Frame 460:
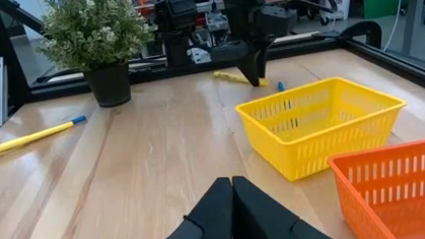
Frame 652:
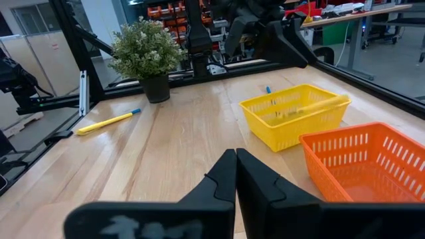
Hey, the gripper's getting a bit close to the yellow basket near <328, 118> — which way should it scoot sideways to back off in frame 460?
left
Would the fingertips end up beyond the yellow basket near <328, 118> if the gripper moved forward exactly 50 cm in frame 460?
yes
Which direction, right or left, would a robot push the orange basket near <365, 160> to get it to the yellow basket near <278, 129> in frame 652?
left
